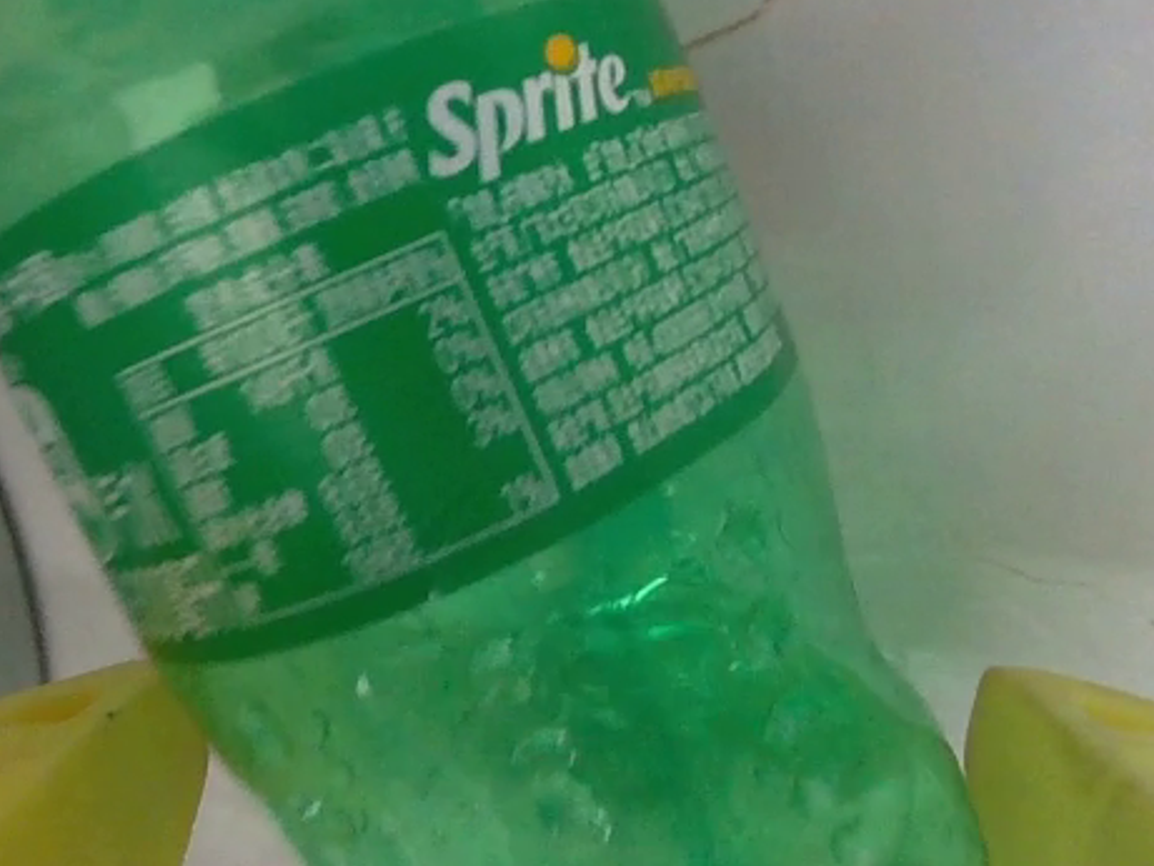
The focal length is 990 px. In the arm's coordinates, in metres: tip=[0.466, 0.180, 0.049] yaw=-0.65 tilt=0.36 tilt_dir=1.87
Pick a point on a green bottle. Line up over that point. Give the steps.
Green bottle: pixel (331, 198)
Spot straight below the gripper: (587, 712)
Offset right in the image ≈ -0.008 m
Offset up in the image ≈ 0.050 m
Image right, in the arm's axes = (cos(yaw), sin(yaw)) = (cos(-0.65), sin(-0.65)) = (0.796, -0.605)
Image up, in the arm's axes = (-sin(yaw), cos(yaw)) = (0.605, 0.796)
Move = offset right × image right + offset up × image up = -0.008 × (0.796, -0.605) + 0.050 × (0.605, 0.796) = (0.024, 0.045) m
Target = tip + move = (0.466, 0.180) + (0.024, 0.045) = (0.490, 0.225) m
Distance to move = √(0.024² + 0.045²) = 0.051 m
Lined up before moving (within 0.02 m)? 0.051 ≥ 0.02, so no
